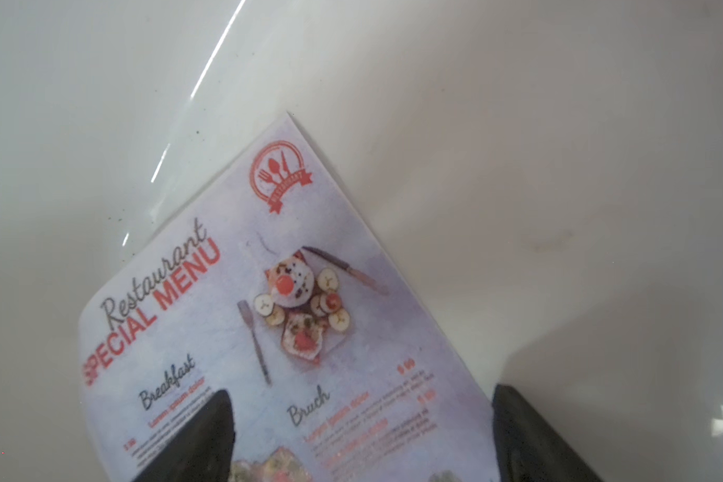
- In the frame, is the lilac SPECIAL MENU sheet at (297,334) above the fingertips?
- yes
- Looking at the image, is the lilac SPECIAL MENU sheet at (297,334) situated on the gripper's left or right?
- left
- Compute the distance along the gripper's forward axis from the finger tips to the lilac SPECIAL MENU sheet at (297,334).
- 2.1 cm
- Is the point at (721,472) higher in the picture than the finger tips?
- no
